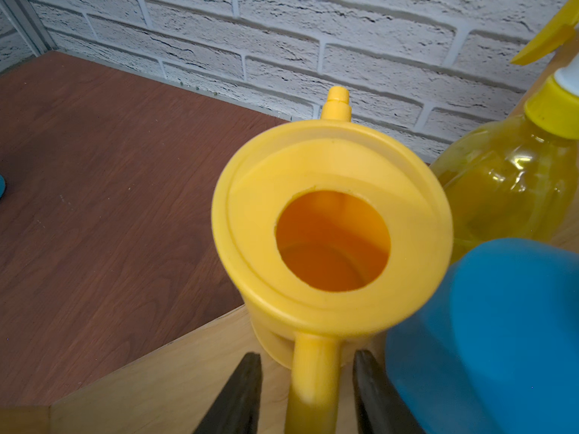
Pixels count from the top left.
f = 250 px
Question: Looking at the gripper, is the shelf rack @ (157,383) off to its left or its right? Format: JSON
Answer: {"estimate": "left"}

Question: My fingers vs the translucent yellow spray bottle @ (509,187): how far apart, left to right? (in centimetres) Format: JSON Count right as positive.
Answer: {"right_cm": 11.2}

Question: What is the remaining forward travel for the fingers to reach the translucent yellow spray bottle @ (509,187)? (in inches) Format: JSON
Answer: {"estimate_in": 2.9}

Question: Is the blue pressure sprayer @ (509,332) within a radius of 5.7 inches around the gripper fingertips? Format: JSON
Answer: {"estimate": true}

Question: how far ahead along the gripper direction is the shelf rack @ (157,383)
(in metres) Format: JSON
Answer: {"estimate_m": 0.042}

